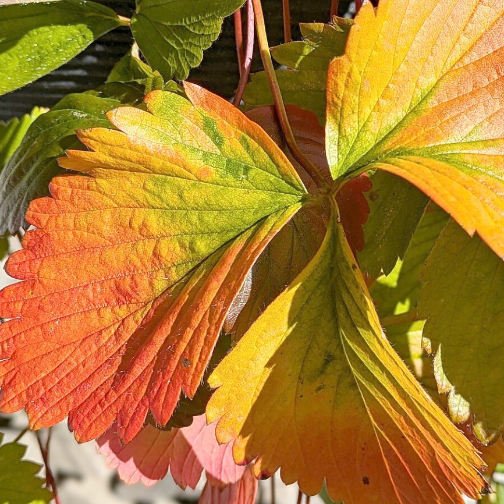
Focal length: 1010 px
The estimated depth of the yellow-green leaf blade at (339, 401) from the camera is 17 cm.
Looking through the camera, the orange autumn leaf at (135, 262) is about 16 cm away.
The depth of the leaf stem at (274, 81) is 18 cm.
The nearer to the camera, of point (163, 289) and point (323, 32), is point (163, 289).
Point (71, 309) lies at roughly 16 cm from the camera.
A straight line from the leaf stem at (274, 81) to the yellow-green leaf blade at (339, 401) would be 6 cm long.
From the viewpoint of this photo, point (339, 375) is 17 cm away.
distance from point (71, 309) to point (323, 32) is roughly 7 cm
